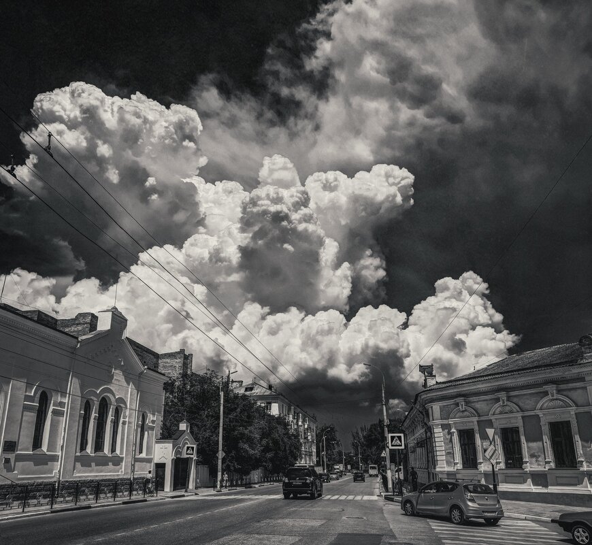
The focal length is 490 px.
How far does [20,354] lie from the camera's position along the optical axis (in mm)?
23688

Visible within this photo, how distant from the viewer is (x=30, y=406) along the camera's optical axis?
947 inches

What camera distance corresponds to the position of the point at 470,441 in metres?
27.0

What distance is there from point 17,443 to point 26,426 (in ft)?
2.85

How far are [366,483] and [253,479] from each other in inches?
584

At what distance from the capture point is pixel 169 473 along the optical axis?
3469cm

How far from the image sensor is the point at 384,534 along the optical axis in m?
12.5

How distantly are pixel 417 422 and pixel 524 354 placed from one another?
15.4m

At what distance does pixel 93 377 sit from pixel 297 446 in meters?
49.0

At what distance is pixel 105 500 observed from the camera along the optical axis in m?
24.8

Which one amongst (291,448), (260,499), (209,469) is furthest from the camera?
(291,448)

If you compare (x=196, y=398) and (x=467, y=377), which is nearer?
(x=467, y=377)

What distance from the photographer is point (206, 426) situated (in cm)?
4562

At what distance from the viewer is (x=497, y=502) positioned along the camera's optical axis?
1541cm

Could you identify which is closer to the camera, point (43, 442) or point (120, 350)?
point (43, 442)

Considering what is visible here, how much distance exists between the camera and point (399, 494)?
96.6ft

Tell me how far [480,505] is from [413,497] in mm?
3382

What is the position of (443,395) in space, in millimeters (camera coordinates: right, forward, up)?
(8717, 28703, -7288)

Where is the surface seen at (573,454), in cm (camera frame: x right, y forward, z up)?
(1308, 2283, -858)

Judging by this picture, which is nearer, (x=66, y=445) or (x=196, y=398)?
(x=66, y=445)

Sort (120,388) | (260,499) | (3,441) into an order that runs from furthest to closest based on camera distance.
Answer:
(120,388) → (260,499) → (3,441)

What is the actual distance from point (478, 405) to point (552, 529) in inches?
491

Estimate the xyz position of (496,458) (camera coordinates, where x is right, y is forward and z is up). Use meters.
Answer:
(7.77, 18.81, -7.20)
